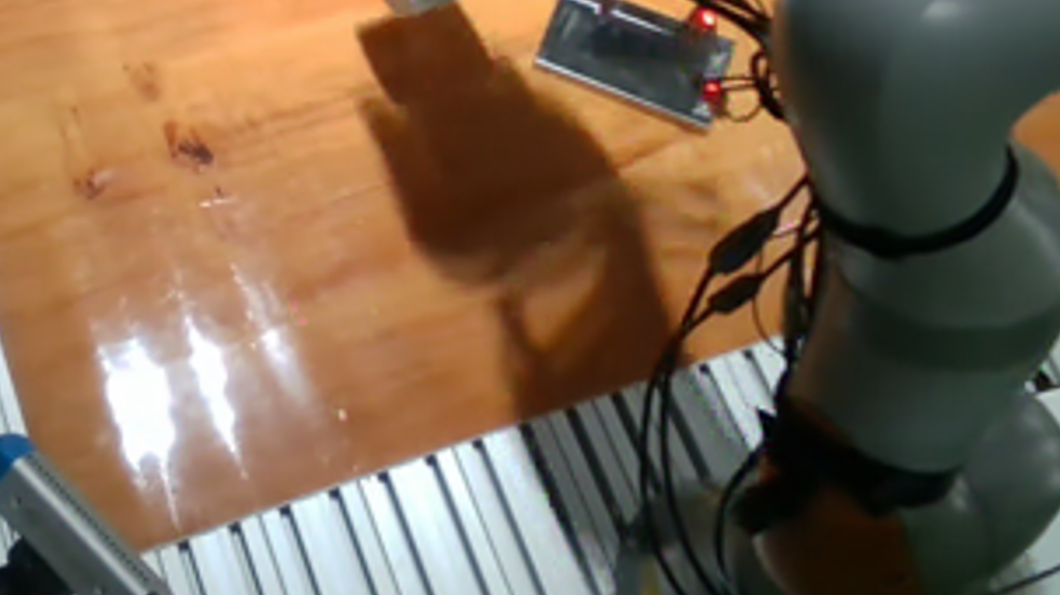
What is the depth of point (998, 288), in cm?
84.2
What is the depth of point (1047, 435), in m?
1.014
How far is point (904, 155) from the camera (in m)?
0.775
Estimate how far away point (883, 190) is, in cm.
79.9
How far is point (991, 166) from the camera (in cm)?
79.8
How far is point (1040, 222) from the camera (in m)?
0.837
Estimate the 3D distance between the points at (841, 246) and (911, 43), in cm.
18.3
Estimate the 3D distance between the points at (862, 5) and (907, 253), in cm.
16.2
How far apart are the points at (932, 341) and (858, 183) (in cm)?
12.7
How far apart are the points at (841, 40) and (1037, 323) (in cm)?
23.6
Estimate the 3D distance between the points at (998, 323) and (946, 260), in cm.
5.9
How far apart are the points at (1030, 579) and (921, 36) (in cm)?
44.1
